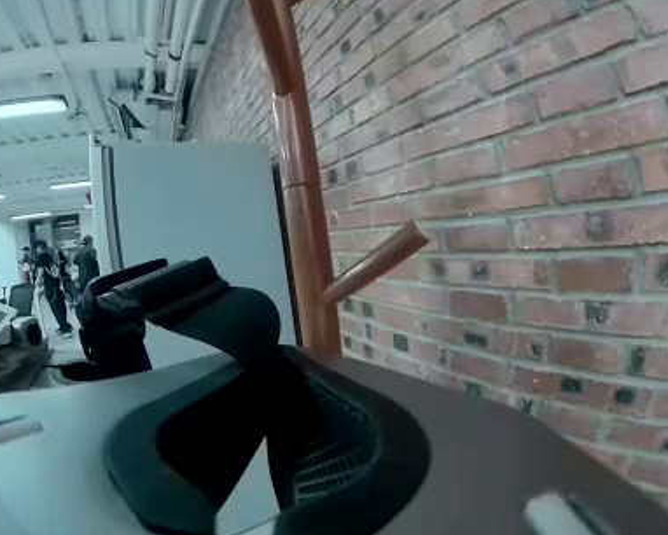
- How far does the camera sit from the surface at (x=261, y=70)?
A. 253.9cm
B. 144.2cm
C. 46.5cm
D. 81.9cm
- D
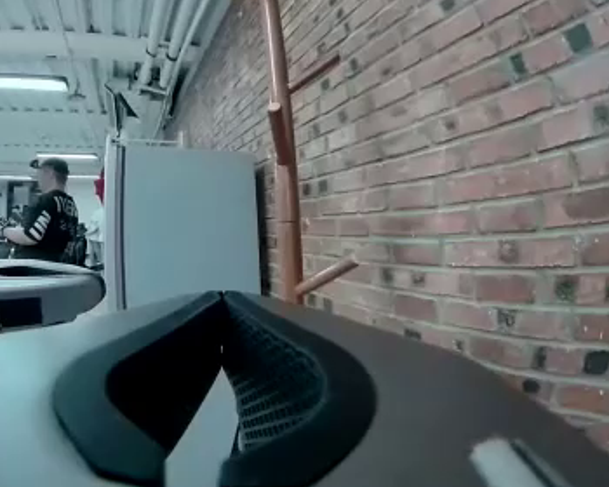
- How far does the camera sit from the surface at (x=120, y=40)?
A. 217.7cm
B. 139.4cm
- B
